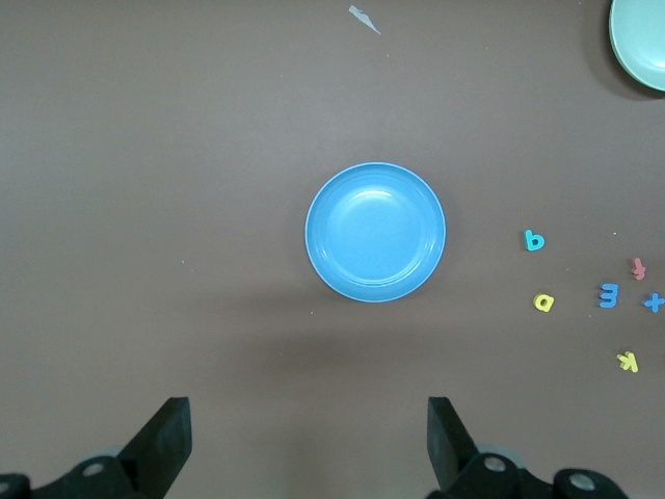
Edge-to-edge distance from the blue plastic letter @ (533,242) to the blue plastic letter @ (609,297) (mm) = 111
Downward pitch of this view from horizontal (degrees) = 82
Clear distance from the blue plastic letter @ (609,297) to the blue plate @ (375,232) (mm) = 252
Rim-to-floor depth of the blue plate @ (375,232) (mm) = 17
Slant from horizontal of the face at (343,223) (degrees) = 4
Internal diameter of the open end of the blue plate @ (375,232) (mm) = 184
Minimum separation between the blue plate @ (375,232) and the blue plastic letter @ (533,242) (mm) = 123
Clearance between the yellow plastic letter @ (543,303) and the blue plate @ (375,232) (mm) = 163
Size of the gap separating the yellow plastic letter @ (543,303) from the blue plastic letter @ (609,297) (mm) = 68
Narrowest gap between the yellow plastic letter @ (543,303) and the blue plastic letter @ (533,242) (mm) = 67
